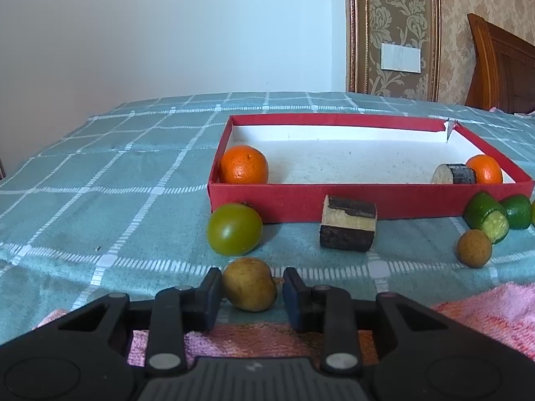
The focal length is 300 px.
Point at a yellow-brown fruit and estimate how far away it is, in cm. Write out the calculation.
Location: (249, 284)
Edge pixels: (245, 257), (255, 312)
Apparent size = √((255 − 245)² + (312 − 257)²) = 56 px
Actual size ≈ 2.9 cm
Distance = focal length × actual size ÷ apparent size = 300 × 2.9 ÷ 56 = 15.5 cm
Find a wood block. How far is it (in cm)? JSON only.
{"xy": [347, 223], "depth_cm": 17.8}
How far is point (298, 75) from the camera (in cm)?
89.4
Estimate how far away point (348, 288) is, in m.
0.164
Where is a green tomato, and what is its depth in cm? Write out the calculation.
Location: (234, 228)
Edge pixels: (206, 229), (262, 229)
Apparent size = 262 − 206 = 56 px
Actual size ≈ 3.5 cm
Distance = focal length × actual size ÷ apparent size = 300 × 3.5 ÷ 56 = 18.8 cm
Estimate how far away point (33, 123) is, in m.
0.768
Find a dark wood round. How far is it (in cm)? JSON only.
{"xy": [454, 175], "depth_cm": 21.7}
